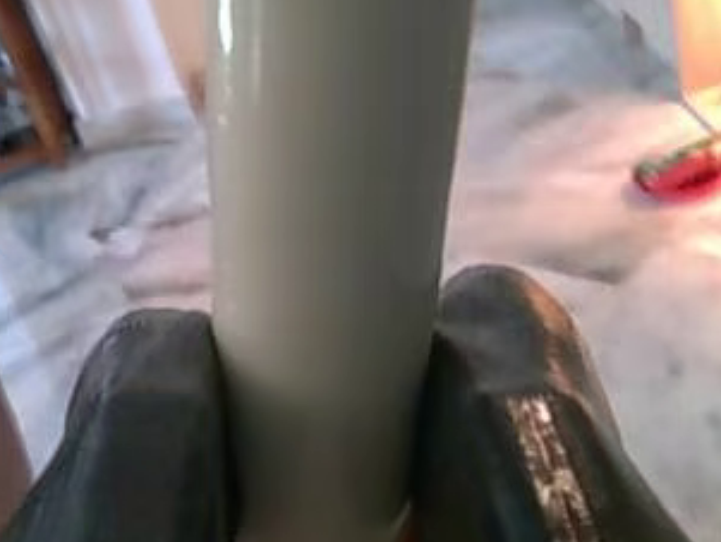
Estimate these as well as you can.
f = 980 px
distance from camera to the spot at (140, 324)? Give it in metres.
around 0.096 m
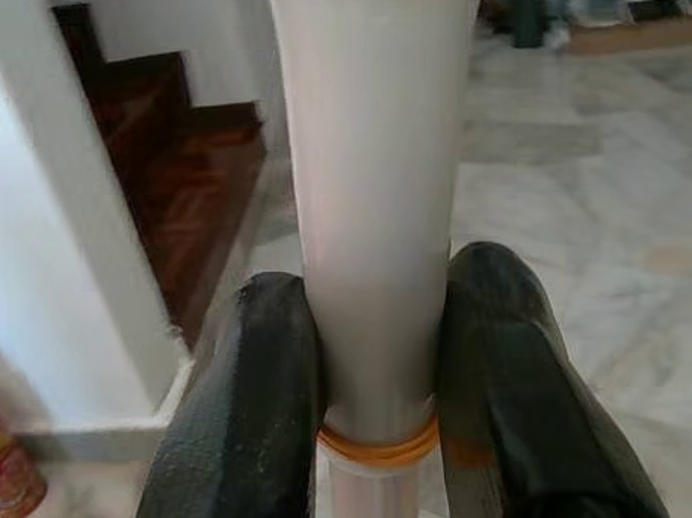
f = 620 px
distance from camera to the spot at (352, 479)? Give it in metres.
around 0.103 m
